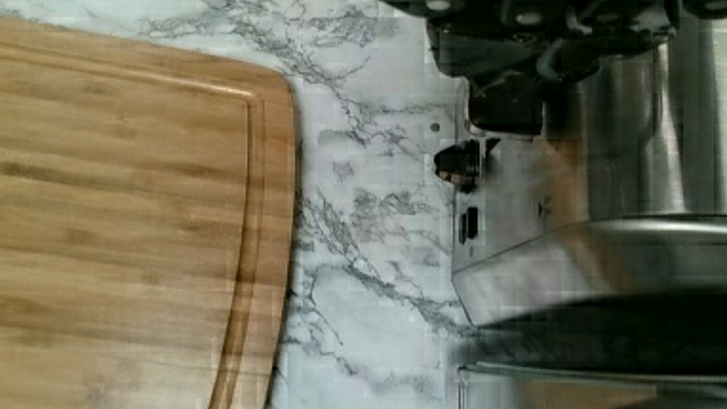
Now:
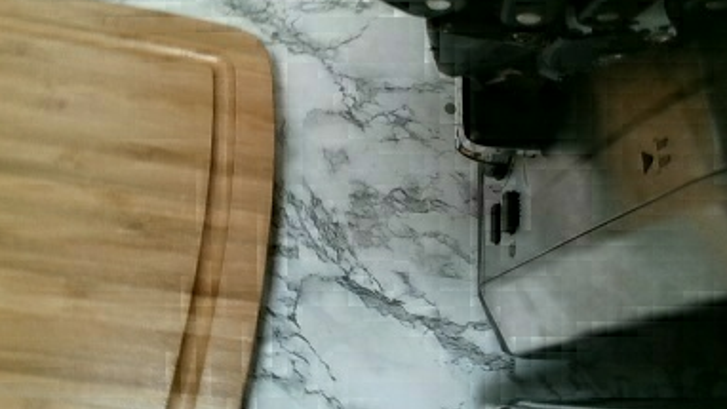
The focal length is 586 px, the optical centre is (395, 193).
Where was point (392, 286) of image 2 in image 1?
[387, 272]
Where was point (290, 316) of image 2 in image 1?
[308, 296]
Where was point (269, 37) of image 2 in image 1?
[290, 69]
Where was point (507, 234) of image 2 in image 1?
[469, 239]
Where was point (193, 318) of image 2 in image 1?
[237, 299]
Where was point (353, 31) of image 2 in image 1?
[357, 62]
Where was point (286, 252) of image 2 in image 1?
[304, 246]
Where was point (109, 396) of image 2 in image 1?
[178, 355]
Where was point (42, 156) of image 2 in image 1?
[120, 175]
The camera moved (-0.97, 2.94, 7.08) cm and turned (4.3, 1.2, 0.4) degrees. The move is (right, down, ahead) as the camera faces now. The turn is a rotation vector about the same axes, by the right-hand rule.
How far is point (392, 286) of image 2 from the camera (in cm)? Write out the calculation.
In image 1: (387, 272)
Lens distortion: small
Corrected for the turn = (387, 272) rotated by (-4.3, -1.2, -0.4) degrees = (375, 317)
Disparity in y = 317 - 286 = 31 px
Pixels from centre = 317 - 193 = 124 px
Depth = (focal length × move down - pixels from centre × move ahead) / disparity = (586 × 2.94 - 124 × 7.08) / 31 = (1722.84 - 877.92) / 31 = 844.92 / 31 = 27.3 cm
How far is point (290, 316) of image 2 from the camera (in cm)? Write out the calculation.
In image 1: (308, 296)
Lens distortion: small
Corrected for the turn = (308, 296) rotated by (-4.3, -1.2, -0.4) degrees = (295, 343)
Disparity in y = 343 - 316 = 27 px
Pixels from centre = 343 - 193 = 150 px
Depth = (focal length × move down - pixels from centre × move ahead) / disparity = (586 × 2.94 - 150 × 7.08) / 27 = (1722.84 - 1062) / 27 = 660.84 / 27 = 24.5 cm
